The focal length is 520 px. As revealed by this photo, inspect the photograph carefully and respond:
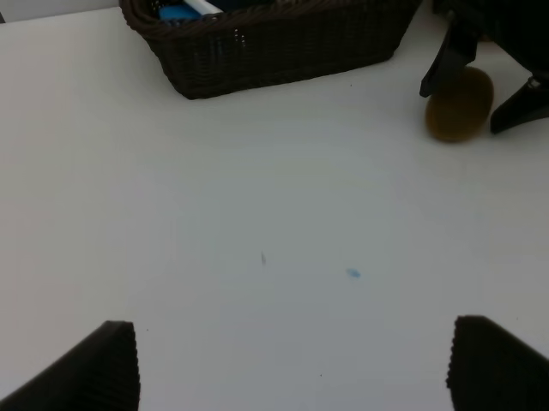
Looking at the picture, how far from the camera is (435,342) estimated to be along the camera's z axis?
1.227ft

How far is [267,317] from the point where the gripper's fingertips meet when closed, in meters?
0.264

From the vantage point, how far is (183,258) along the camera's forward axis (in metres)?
0.411

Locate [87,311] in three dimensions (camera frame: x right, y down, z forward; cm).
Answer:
(-14.0, 7.5, 38.2)

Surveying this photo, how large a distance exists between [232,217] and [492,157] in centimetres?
24.8

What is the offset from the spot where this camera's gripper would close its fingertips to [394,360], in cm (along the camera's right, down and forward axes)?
(7.7, 7.6, 24.2)

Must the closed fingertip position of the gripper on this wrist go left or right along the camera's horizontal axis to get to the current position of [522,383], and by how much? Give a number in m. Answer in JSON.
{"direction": "right", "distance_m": 0.039}

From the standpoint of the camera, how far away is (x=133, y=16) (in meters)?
0.440

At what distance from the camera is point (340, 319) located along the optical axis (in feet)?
1.257

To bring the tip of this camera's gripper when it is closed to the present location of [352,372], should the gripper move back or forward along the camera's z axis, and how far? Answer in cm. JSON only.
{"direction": "forward", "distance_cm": 23.6}

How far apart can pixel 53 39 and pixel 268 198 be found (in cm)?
32.4

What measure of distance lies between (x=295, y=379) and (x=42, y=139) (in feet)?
1.052

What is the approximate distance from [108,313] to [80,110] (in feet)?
0.744

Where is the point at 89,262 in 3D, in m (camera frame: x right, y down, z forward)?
(-0.147, 0.042, 0.407)

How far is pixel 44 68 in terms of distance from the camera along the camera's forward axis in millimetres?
548

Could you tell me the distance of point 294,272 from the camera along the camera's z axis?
1.333 feet

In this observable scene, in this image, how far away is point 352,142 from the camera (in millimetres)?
494

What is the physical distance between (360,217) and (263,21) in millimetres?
188

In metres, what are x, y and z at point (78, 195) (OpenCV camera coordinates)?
(-0.171, -0.010, 0.447)

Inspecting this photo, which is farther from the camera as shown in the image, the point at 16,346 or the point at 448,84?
the point at 448,84

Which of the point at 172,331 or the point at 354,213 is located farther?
the point at 354,213

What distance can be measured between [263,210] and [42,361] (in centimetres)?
19.9

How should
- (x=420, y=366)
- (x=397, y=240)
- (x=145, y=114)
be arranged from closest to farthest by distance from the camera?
(x=420, y=366) → (x=397, y=240) → (x=145, y=114)

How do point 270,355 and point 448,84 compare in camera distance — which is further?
point 448,84

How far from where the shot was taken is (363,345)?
0.371 metres

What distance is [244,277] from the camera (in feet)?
1.319

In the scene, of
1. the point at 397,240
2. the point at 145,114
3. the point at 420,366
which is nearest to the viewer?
the point at 420,366
